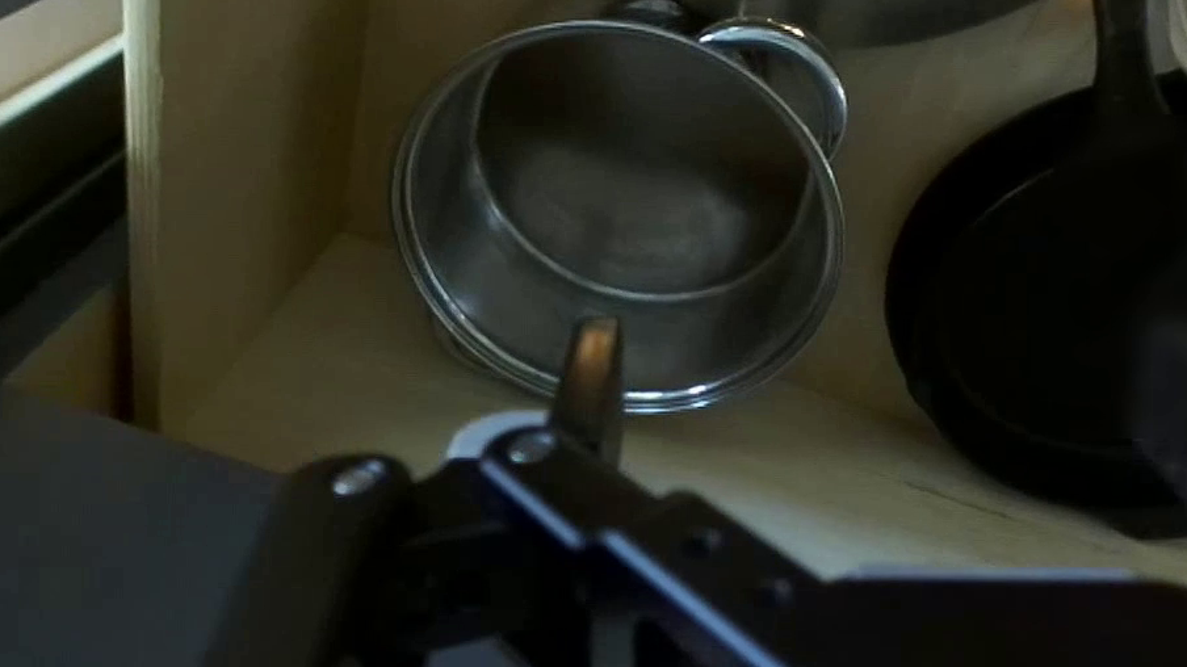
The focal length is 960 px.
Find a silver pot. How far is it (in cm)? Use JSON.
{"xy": [638, 176], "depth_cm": 53.6}
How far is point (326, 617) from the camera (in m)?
0.086
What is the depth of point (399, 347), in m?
0.531
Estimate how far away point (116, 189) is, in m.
0.410
